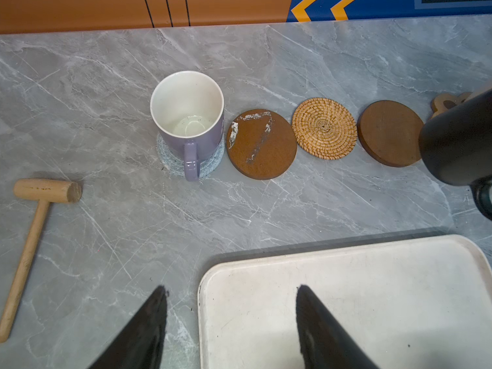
In the left-right direction, how far is the matte black mug at column 486, row 143 from the fingers? I need it in centimetres. A rough figure will do. Digits only. Positive means right. 22
What lateral offset separates the wooden mallet from the gripper's fingertips? I need it in centimetres. A rough figure will do. Digits only. Positive means right. -25
Please give the three-axis offset from the jaws to the lavender mug at column 187, row 97. I need it in centimetres. A rough figure will do. Digits only. Count right and up and forward as positive. -6, 4, 25
Work out how far the wooden mallet is from the camera's viewpoint. I need it in centimetres. A rough figure will do. Digits only. 28
Along the tool's pointing axis, how far past the tip is the matte black mug at column 486, row 143? I need it in centimetres. A rough figure will do. Digits only. 12
